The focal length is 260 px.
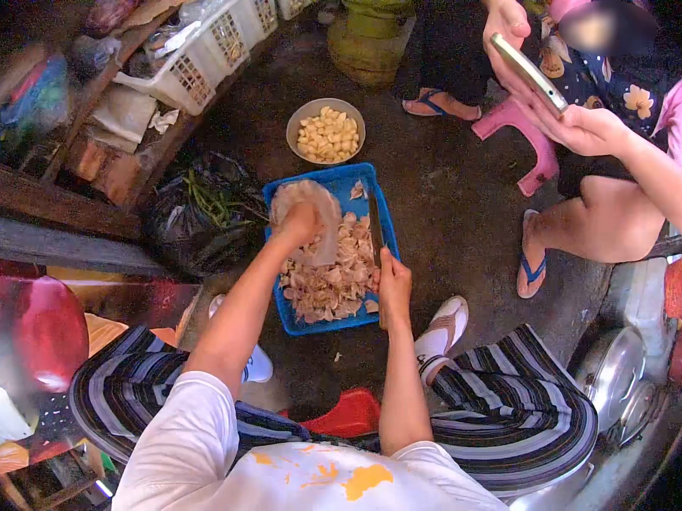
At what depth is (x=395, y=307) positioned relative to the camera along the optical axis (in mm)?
415

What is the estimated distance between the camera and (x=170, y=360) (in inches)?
10.84

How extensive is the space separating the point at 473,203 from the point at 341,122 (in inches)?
16.44

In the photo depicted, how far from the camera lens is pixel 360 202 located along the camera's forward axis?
63.0 centimetres

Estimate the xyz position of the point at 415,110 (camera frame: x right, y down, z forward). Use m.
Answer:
(0.216, -0.407, 0.639)

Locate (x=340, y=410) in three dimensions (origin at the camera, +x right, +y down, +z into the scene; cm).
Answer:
(0.3, 35.5, 52.4)

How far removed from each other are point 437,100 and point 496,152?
23.8cm

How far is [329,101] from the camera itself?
59.8cm

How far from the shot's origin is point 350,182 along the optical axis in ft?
2.04

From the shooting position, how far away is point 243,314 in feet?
1.04

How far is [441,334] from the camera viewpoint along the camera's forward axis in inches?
22.01

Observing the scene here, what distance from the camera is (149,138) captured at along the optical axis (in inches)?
16.25

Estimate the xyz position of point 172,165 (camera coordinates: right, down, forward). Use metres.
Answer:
(-0.349, -0.188, 0.440)

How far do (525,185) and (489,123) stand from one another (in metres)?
0.22

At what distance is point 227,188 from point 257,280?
0.928ft

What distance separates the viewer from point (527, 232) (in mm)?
609
